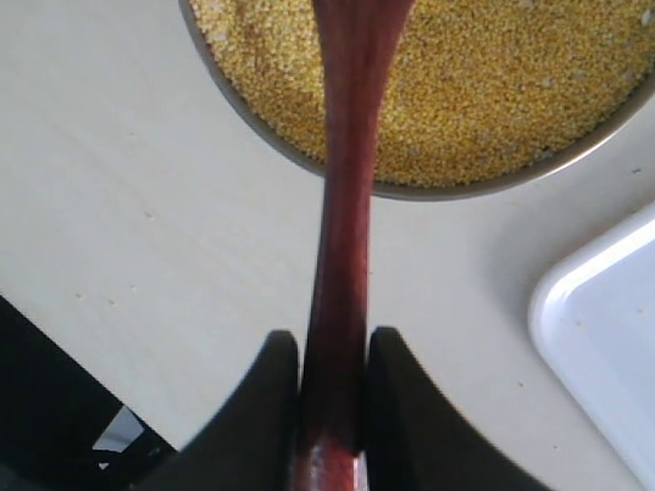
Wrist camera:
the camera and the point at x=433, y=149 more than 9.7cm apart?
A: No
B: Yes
B
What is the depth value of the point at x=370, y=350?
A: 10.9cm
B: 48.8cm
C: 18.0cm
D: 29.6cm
A
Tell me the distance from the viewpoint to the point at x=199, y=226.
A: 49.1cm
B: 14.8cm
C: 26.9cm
C
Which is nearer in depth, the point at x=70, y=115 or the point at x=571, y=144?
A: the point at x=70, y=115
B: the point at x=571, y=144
B
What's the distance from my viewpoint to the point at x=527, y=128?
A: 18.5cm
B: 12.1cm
A
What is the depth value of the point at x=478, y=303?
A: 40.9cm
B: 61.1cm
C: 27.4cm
C
